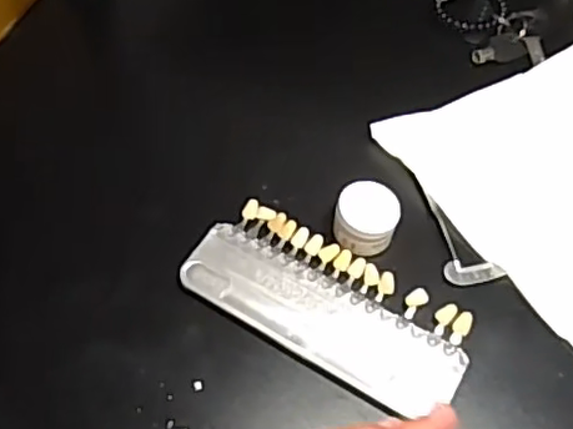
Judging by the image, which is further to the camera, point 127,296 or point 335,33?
point 335,33

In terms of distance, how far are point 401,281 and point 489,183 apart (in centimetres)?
9.3

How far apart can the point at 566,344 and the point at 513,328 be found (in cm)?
2.6

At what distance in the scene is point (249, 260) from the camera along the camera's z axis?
0.405 metres

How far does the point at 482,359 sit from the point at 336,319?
0.249 feet

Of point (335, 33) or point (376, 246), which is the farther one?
point (335, 33)

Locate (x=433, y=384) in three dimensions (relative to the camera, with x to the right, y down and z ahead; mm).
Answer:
(71, 82, 372)

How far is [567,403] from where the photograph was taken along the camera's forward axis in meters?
0.376

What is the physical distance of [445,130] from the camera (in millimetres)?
465

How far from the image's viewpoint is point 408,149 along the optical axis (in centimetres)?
45.4

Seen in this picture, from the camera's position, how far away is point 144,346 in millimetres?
379

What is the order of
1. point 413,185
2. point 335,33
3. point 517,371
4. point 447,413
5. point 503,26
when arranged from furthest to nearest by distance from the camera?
1. point 335,33
2. point 503,26
3. point 413,185
4. point 517,371
5. point 447,413

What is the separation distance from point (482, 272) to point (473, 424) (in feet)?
0.277

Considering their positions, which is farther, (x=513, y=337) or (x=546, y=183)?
(x=546, y=183)

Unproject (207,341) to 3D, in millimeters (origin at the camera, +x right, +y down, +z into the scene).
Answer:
(-41, 64, 380)

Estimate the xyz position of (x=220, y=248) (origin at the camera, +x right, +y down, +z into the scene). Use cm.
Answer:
(-3.7, 1.9, 40.7)

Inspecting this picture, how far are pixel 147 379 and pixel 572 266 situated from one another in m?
0.238

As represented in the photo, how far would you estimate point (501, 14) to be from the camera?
0.531 m

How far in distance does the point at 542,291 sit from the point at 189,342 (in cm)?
19.1

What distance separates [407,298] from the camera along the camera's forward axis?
396 millimetres

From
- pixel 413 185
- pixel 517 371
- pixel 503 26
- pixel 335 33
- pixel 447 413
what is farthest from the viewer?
pixel 335 33

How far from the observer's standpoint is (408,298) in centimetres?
39.6

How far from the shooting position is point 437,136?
462mm
